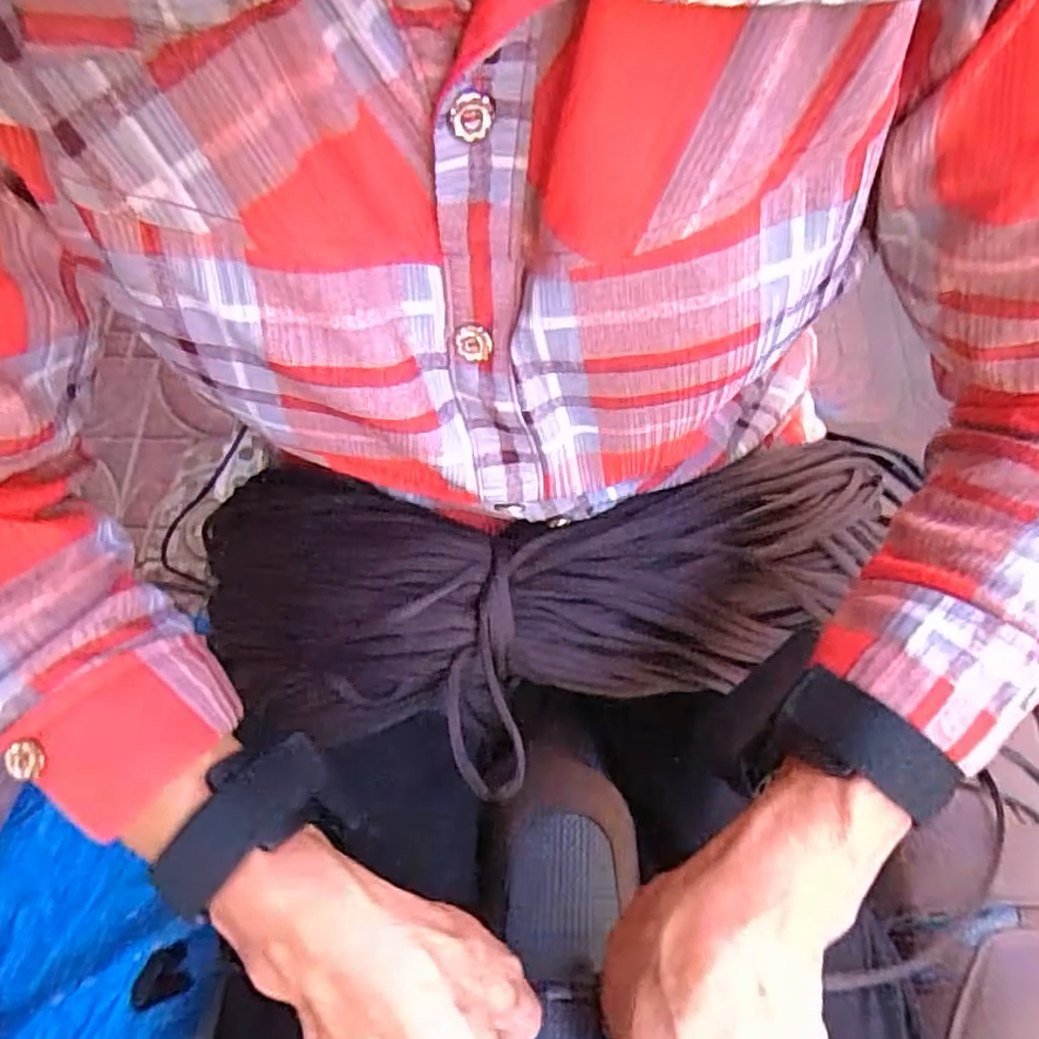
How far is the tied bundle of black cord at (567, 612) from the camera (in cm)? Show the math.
Endpoints: (210, 515), (920, 483)
Actual size ≈ 34.3 cm
Size in the image = √((920 − 210)² + (515 − 483)²) = 711 px
Focal length ≈ 710 px
Distance = focal length × actual size / size in the image = 710 × 34.3 / 711 = 34.3 cm
